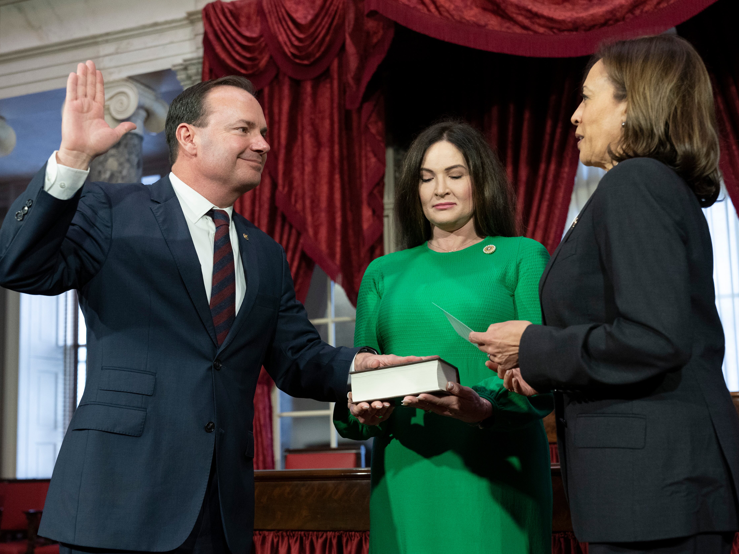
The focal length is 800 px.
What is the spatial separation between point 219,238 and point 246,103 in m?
0.47

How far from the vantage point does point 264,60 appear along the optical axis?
559cm

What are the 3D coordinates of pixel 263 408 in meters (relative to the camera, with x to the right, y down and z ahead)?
(-0.74, 0.92, 5.62)

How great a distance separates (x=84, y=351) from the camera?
9178mm

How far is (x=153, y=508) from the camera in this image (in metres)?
1.69

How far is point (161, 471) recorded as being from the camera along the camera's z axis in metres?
1.72

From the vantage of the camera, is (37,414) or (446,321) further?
(37,414)

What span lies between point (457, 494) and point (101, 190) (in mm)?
1147

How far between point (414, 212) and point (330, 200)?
10.6 feet

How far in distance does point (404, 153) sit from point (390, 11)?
57.7 inches

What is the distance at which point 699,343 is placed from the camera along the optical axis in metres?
1.43

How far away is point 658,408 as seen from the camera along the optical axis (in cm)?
138

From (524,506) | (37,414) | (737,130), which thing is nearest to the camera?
(524,506)

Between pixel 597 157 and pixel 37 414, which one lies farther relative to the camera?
pixel 37 414

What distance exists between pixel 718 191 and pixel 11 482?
765 cm

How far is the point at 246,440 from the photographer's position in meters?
1.91

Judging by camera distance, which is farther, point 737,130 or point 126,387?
point 737,130

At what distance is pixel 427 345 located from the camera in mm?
2131

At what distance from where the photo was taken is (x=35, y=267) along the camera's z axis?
65.9 inches

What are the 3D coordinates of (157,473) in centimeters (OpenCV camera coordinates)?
(-45, 42, 171)

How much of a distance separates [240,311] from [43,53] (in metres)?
5.19

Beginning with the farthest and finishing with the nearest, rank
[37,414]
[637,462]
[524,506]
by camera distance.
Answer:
[37,414]
[524,506]
[637,462]

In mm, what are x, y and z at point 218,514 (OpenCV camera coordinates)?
(-337, 532, 1794)
